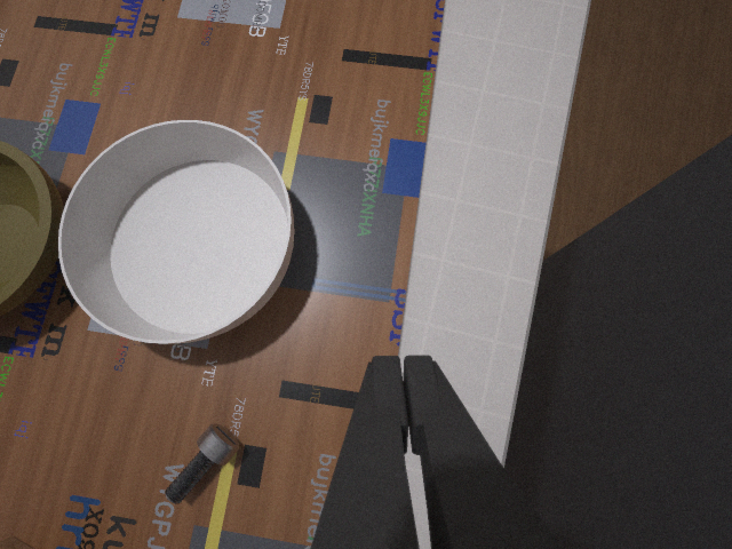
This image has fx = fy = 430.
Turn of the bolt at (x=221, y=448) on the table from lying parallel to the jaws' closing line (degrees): 49
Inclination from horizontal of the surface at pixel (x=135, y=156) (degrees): 81
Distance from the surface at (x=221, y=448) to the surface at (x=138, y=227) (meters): 0.11
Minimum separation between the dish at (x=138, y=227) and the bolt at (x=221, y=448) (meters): 0.03
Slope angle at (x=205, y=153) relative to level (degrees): 72
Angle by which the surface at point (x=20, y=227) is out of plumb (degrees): 90
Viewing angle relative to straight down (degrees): 13
